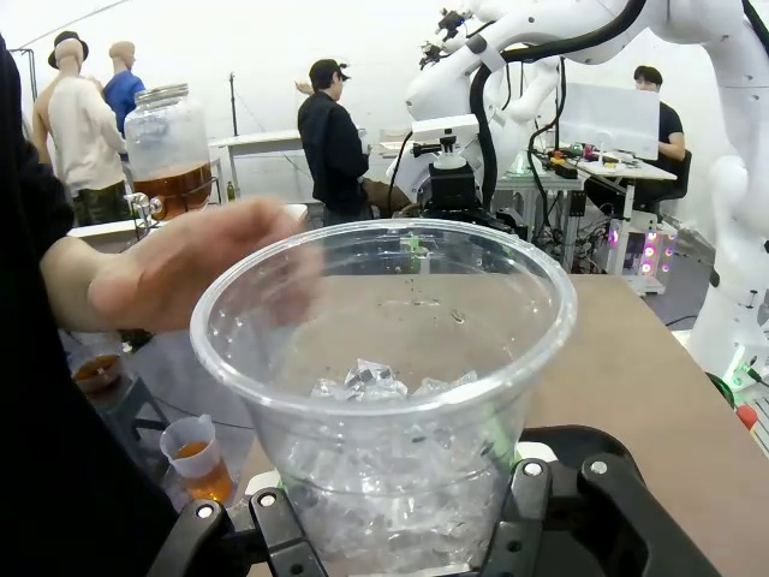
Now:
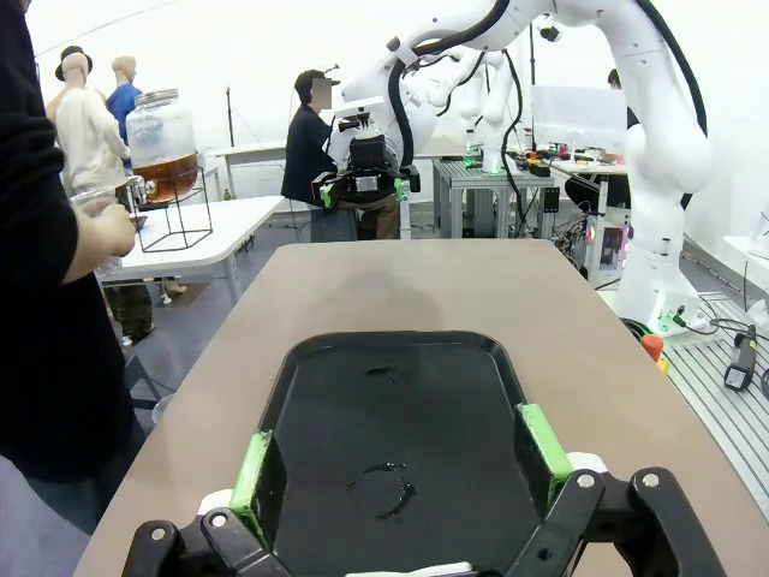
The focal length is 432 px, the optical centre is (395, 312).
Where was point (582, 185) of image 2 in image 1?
[603, 186]
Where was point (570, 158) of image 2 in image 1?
[597, 159]
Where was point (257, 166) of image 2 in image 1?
[262, 157]
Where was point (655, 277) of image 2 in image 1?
[737, 329]
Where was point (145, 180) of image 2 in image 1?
[150, 198]
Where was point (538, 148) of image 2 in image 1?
[561, 146]
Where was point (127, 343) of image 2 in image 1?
[127, 349]
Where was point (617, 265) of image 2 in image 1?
[637, 270]
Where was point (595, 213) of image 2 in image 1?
[620, 217]
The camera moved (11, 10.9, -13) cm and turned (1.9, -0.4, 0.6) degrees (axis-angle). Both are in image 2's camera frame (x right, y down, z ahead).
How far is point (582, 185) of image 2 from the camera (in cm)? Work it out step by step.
Match in image 1: (603, 186)
Lens distortion: too large to triangulate
Depth by eye: about 265.0 cm
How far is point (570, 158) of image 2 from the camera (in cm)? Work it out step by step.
Match in image 1: (597, 159)
Lens distortion: too large to triangulate
Depth by eye: about 237.0 cm
